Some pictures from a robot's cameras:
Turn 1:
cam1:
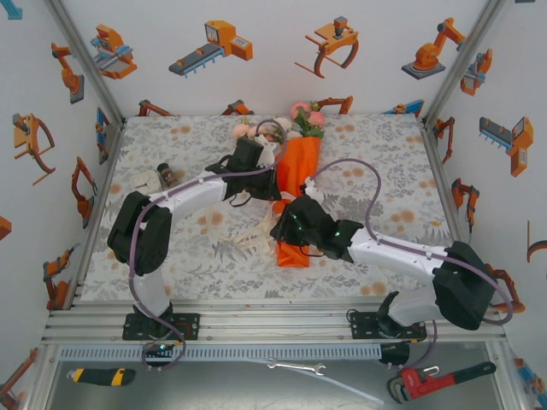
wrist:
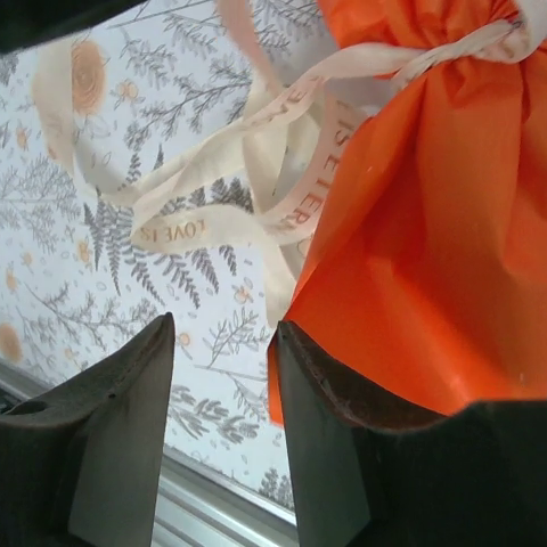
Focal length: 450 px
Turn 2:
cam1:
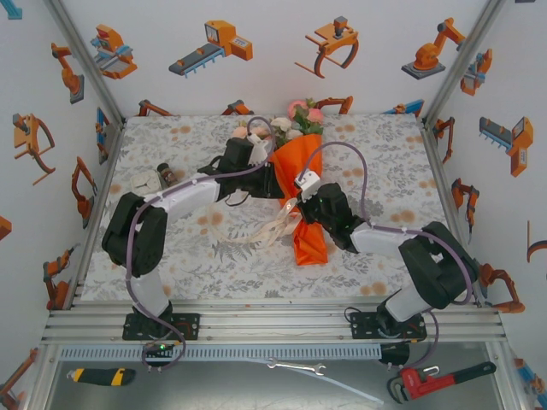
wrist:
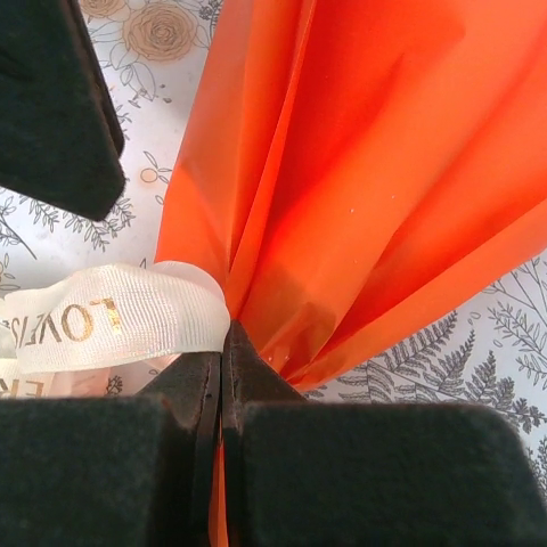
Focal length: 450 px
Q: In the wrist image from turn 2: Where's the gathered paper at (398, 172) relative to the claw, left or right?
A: right
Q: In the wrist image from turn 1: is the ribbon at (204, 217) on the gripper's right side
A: No
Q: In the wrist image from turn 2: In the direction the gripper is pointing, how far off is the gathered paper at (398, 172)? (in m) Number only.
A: 0.038
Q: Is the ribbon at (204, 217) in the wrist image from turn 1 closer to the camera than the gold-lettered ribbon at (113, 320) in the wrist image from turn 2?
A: No
